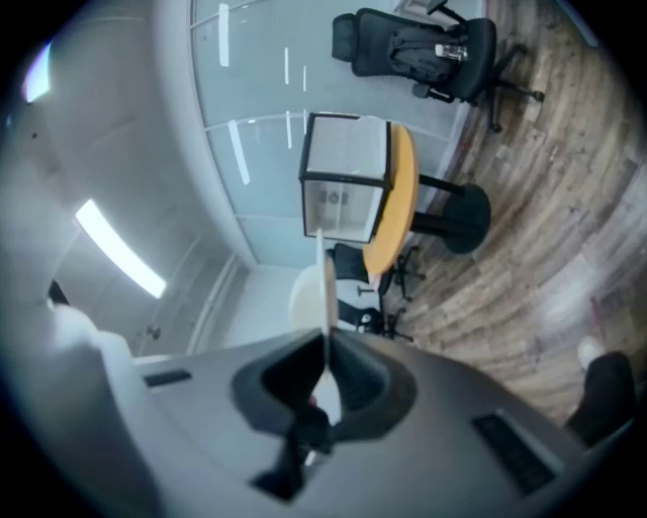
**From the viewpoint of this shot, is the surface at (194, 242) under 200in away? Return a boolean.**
true

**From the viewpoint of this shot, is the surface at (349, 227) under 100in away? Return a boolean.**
true

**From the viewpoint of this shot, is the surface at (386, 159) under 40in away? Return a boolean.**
true

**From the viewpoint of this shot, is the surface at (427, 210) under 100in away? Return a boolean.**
true

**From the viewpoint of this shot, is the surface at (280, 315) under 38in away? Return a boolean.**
false

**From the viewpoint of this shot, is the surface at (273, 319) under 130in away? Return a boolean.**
true

